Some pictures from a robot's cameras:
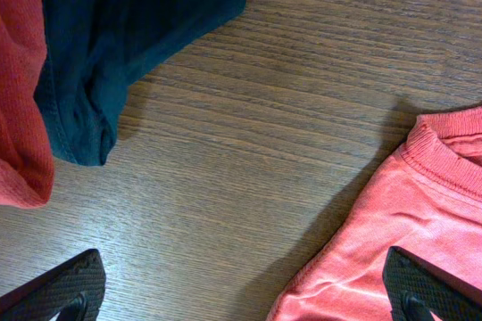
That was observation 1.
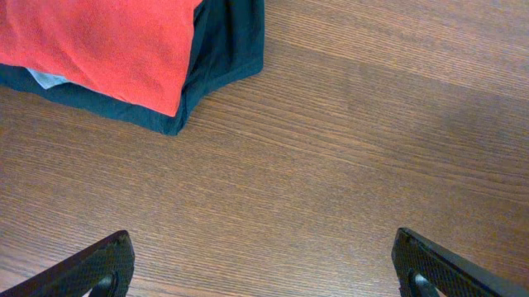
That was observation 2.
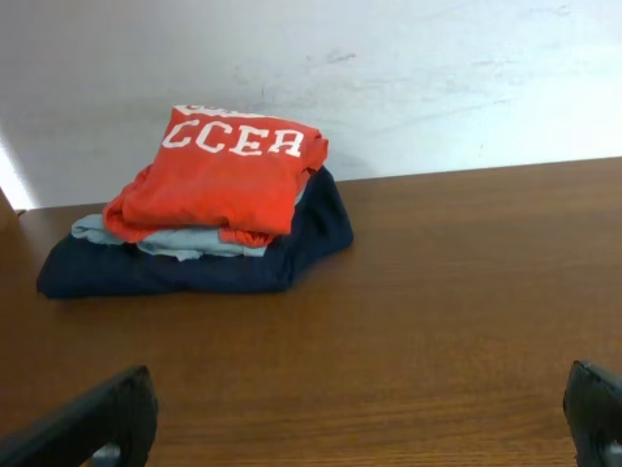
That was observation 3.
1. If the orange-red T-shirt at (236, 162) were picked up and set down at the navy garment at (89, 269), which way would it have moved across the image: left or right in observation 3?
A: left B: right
A
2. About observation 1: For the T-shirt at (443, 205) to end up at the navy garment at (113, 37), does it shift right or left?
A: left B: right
A
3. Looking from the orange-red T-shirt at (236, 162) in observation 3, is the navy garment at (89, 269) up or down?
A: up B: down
B
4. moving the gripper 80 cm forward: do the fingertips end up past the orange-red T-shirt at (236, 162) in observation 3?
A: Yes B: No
A
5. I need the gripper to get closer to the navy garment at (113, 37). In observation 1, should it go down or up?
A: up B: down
A
